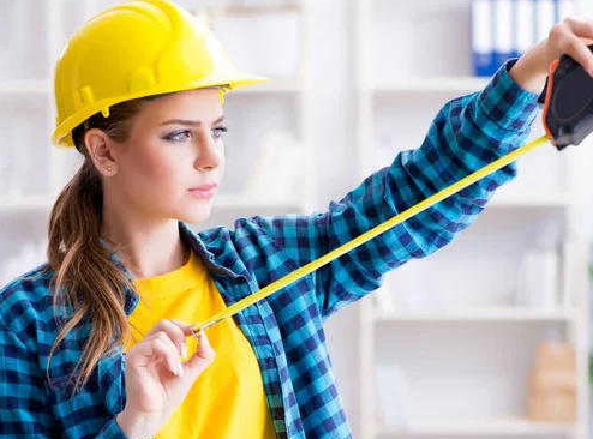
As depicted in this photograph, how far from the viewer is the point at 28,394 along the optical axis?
131 centimetres

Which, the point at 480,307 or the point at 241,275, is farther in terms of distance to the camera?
the point at 480,307

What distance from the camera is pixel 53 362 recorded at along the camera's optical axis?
1.32 meters

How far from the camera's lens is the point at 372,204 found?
4.61 ft

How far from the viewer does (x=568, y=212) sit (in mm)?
3572

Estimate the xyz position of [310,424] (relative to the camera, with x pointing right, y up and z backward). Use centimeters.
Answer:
(2, -29, -139)

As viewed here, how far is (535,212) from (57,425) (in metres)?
2.81

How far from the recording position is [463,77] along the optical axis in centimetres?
377

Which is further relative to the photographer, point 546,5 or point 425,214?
point 546,5

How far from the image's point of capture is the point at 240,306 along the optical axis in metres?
1.20

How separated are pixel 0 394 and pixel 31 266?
2312mm

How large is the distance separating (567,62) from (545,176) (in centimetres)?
281

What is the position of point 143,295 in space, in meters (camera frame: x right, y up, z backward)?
(-0.22, -0.11, -1.41)

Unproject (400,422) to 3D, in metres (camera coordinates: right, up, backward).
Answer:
(0.38, -0.75, -3.54)

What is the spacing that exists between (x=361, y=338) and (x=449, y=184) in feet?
7.43

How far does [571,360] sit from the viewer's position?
3.53 meters

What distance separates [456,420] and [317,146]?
1.19 metres

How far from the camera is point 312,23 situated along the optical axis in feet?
12.5

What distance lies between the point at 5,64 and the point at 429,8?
65.6 inches

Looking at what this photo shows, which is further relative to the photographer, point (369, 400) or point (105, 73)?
point (369, 400)

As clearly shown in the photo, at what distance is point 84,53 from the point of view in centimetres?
138
